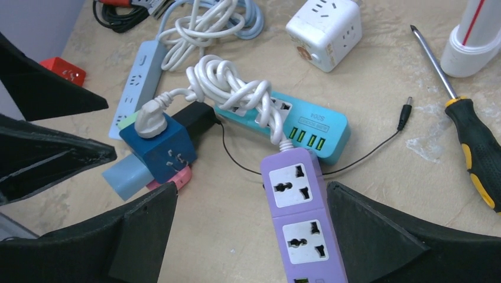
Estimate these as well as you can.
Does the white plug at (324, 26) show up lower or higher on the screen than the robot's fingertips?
higher
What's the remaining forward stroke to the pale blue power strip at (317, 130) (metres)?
0.104 m
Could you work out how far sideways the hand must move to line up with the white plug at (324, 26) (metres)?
right 0.072 m
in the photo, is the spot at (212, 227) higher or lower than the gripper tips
lower
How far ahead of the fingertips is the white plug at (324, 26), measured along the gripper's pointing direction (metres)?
0.178 m
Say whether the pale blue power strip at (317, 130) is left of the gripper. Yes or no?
no
